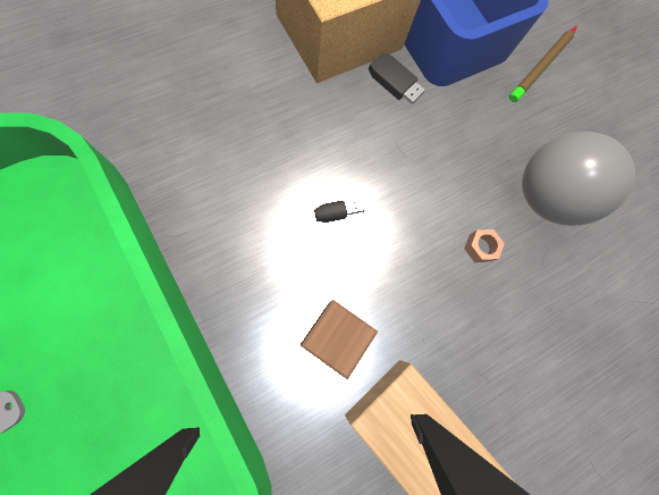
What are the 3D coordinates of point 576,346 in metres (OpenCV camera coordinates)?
(0.157, 0.063, 0.220)

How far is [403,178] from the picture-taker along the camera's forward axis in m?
0.235

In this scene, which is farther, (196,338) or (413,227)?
(413,227)

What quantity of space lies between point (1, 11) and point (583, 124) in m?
0.416

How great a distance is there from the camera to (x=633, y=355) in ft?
0.729

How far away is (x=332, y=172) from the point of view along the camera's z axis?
232 millimetres

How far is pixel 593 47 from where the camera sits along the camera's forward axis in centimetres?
27.7

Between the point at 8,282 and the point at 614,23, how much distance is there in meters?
0.469

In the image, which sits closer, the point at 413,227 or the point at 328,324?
the point at 328,324

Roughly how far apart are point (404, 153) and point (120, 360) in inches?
8.40

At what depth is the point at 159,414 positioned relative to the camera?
18.7cm

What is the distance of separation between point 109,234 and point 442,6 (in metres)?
0.246

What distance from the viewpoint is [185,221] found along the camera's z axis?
215 millimetres

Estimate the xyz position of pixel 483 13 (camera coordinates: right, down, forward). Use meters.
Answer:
(0.119, -0.181, 0.268)

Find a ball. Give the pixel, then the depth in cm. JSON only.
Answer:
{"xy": [579, 178], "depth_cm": 19.0}

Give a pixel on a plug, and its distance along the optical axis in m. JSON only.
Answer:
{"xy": [338, 210], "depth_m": 0.213}

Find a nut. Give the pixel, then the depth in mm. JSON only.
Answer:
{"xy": [491, 243], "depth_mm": 226}

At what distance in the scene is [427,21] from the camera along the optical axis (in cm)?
22.8

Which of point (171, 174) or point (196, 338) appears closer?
point (196, 338)

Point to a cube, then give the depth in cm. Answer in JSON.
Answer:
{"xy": [339, 338], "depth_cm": 17.9}

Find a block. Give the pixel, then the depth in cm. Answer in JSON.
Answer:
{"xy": [398, 438], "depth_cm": 17.6}

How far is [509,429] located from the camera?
20.5 cm
